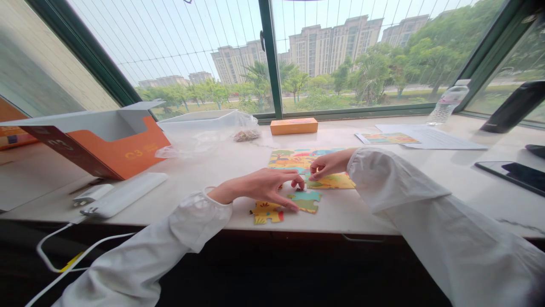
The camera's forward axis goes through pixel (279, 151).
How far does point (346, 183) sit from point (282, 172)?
0.501ft

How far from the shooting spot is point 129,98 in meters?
0.789

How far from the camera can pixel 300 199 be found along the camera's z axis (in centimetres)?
28.3

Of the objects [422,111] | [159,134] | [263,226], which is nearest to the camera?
[263,226]

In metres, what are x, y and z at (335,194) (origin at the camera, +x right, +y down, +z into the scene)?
(0.119, 0.122, 0.287)

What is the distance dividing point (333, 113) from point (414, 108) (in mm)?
482

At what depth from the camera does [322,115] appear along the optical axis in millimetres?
814

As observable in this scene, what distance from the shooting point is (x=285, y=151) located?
0.492m

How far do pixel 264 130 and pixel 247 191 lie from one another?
0.549 metres

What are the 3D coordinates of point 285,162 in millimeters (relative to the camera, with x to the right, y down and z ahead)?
(19, 46, 422)

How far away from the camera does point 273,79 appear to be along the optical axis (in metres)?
0.668

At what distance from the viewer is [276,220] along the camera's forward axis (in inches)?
9.50

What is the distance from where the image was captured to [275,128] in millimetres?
640

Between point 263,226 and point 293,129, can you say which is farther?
point 293,129

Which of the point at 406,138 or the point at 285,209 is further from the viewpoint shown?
the point at 406,138

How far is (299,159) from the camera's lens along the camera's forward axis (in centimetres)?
43.0

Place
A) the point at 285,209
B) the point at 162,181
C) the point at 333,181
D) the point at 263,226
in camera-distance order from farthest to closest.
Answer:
the point at 162,181, the point at 333,181, the point at 285,209, the point at 263,226

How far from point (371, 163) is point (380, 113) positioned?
0.806 metres

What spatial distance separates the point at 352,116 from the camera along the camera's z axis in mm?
818

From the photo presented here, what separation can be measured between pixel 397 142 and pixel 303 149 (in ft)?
1.129

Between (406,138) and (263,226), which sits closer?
(263,226)

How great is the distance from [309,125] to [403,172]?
48.3 centimetres

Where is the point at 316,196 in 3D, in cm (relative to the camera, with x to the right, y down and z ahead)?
(7.8, 12.7, 28.6)
